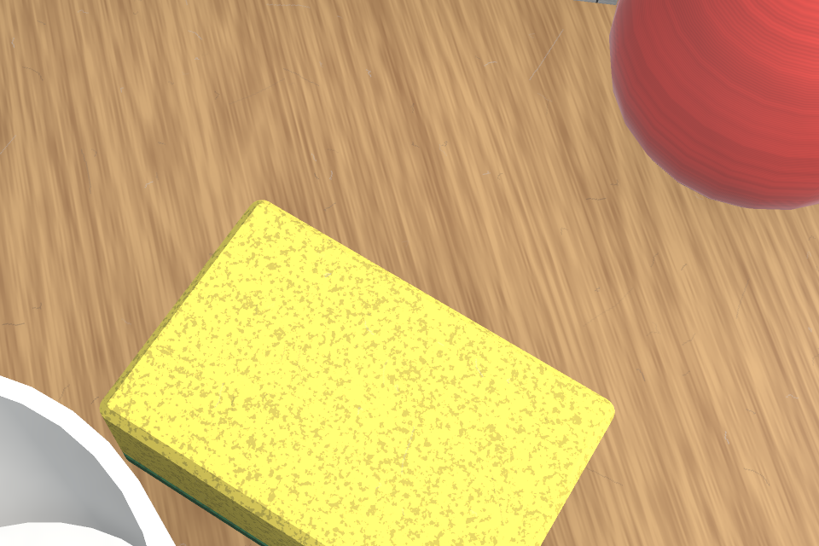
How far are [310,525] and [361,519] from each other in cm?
1.1

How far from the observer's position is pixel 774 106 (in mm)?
279

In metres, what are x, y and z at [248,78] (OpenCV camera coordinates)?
(-0.044, -0.053, 0.345)

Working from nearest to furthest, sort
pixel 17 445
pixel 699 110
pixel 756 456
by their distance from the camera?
pixel 17 445, pixel 699 110, pixel 756 456

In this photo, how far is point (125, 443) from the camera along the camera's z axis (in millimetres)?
279

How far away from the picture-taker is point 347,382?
27.2 centimetres

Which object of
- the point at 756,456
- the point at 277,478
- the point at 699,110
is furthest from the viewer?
the point at 756,456

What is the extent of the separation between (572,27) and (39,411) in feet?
0.69

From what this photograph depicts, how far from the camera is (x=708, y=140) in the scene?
0.952 feet

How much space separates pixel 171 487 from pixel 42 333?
53mm

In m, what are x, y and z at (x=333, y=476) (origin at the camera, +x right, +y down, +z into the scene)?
(-0.016, 0.043, 0.263)

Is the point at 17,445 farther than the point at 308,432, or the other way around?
the point at 308,432

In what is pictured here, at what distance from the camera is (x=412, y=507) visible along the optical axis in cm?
26.2

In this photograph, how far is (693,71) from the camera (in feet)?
0.93

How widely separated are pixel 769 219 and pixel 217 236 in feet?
0.48

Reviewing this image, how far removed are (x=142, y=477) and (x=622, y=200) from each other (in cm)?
14.2

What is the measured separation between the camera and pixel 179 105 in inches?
13.38

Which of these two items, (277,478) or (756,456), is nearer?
(277,478)

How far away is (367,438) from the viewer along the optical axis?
0.876 ft

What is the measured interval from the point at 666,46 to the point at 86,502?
162mm

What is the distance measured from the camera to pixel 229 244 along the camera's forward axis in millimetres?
284

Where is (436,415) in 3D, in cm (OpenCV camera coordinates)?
(0.6, 3.0, 27.0)
